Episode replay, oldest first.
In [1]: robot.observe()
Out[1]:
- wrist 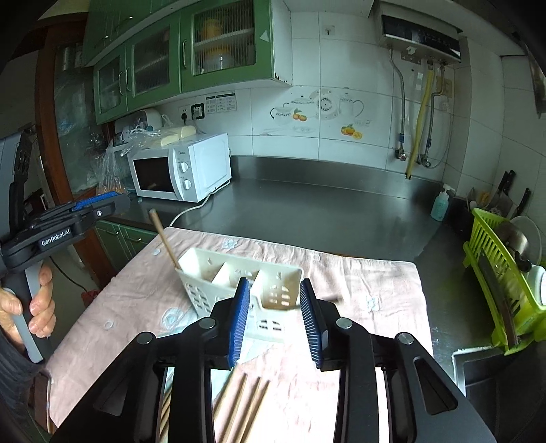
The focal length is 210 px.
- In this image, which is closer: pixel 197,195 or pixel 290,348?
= pixel 290,348
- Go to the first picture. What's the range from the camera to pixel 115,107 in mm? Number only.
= 713
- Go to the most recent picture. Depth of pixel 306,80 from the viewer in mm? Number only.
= 749
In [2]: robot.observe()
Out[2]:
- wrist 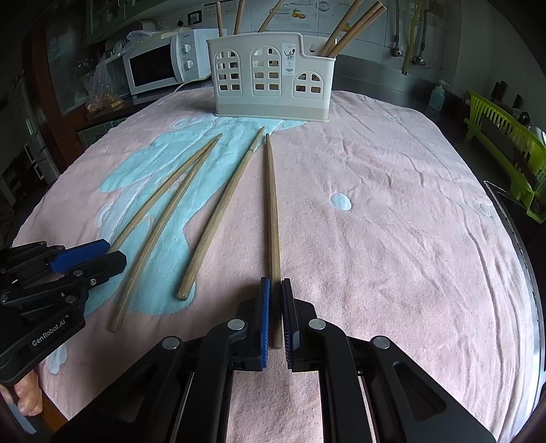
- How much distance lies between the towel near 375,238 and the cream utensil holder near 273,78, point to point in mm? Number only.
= 262
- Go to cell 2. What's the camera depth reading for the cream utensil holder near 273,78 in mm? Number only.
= 248
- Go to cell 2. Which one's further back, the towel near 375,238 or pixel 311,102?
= pixel 311,102
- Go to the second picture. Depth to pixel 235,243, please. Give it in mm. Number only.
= 152
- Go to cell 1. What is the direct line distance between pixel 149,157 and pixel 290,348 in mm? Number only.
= 906
